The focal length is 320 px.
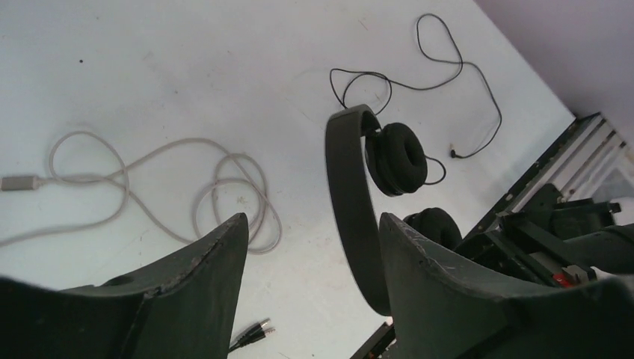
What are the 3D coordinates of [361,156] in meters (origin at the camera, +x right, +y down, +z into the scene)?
(0.025, -0.014, 0.193)

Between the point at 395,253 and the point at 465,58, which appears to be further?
the point at 465,58

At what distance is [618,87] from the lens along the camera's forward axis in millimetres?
589

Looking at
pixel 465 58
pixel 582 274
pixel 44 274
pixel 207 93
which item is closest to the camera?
pixel 582 274

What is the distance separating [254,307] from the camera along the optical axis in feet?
1.415

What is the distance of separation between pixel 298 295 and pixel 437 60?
18.77 inches

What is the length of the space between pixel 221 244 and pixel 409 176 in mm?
214

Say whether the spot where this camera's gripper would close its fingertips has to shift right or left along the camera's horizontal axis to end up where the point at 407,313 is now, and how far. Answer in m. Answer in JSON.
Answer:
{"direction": "right", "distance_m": 0.031}

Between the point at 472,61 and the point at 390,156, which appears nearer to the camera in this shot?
the point at 390,156

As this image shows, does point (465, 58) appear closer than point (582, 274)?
No

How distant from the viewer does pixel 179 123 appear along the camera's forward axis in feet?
1.522

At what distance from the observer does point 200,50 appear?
1.627ft

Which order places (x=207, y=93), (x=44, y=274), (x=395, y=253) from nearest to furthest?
(x=395, y=253) → (x=44, y=274) → (x=207, y=93)

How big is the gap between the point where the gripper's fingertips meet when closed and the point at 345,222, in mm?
45

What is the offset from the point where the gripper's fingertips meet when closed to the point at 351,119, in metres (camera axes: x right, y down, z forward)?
(0.023, -0.057, 0.059)

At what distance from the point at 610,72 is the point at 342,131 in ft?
2.178

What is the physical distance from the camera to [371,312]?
0.464m

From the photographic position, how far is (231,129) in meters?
0.479

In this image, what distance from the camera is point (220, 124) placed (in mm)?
477

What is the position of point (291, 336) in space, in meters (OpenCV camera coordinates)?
(-0.037, 0.211, 0.433)

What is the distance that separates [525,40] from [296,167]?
55.8 centimetres

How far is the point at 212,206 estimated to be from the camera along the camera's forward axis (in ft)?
1.471

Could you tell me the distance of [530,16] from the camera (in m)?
0.624

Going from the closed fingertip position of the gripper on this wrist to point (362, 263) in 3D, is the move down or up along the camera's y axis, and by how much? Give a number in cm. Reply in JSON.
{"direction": "down", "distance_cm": 3.1}

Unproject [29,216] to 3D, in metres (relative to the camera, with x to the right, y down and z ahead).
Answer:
(-0.363, 0.045, 0.398)

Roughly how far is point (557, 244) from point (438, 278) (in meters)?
0.151

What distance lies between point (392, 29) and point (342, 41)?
4.09 inches
